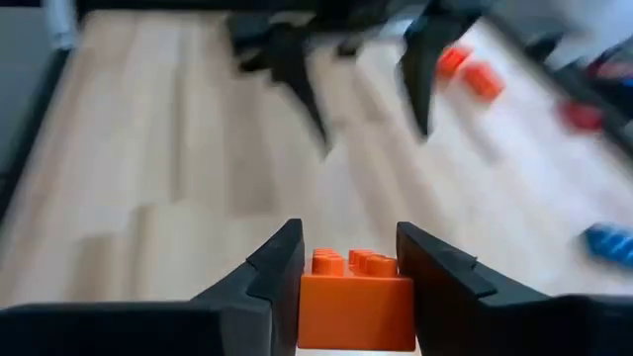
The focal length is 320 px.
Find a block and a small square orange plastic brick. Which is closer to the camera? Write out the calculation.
Block: at (482, 79), depth ≈ 48.4 cm
Small square orange plastic brick: at (357, 296), depth ≈ 8.5 cm
Comparison: 8.5 < 48.4
Closer to the camera: small square orange plastic brick
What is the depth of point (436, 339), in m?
0.075
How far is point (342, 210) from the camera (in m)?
0.330
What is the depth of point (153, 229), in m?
0.289
